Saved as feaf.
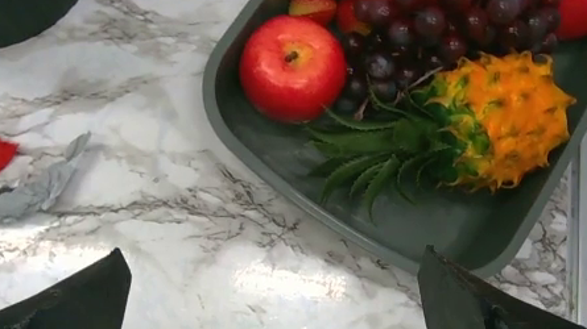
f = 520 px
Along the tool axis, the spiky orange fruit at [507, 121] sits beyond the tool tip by 0.174 meters.
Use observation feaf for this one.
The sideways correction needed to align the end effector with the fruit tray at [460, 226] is 0.142 meters to the right.
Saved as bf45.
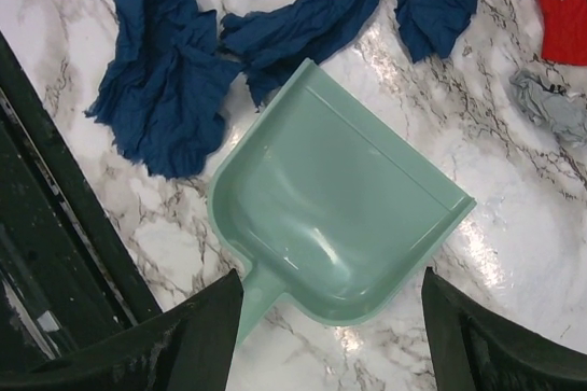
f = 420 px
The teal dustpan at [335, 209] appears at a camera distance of 0.290 meters.
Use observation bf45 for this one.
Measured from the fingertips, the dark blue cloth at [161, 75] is 0.211 meters away.
